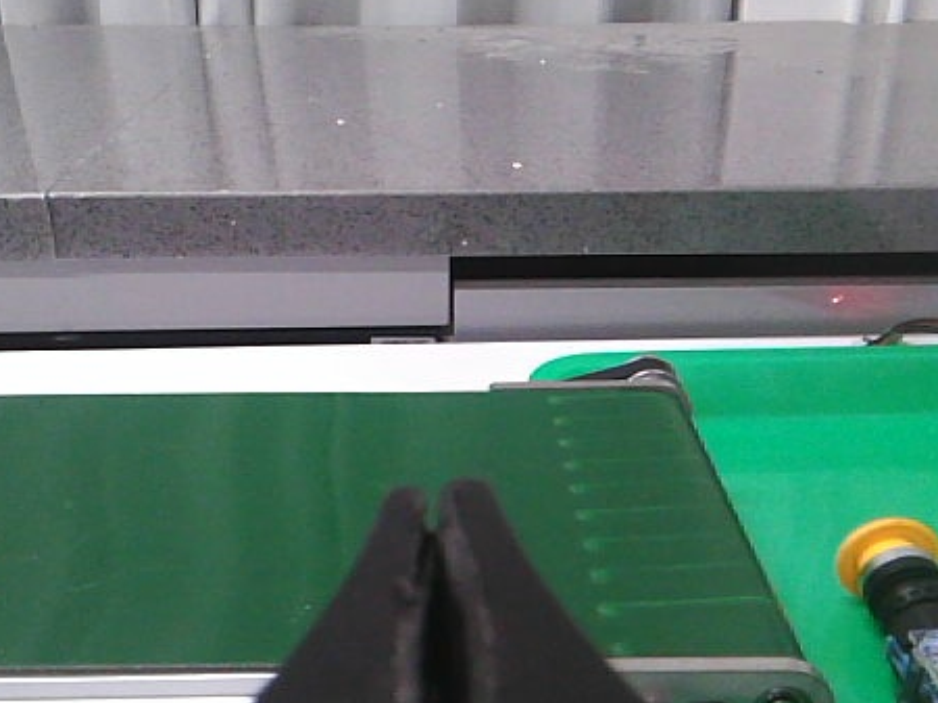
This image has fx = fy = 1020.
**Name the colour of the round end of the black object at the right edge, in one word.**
Yellow

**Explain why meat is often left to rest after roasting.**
Resting lets the juices settle back through the meat, so less liquid runs out when it is carved.

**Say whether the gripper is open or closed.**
The gripper looks closed, with its two dark fingertips nearly touching.

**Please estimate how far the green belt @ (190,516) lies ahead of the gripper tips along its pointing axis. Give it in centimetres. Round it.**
19 centimetres.

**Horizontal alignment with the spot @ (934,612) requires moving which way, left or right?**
Right.

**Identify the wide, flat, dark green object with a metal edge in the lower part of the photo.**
It looks like a conveyor belt.

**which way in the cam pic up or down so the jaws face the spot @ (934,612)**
Down.

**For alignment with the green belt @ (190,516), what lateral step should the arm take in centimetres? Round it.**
Left 8 centimetres.

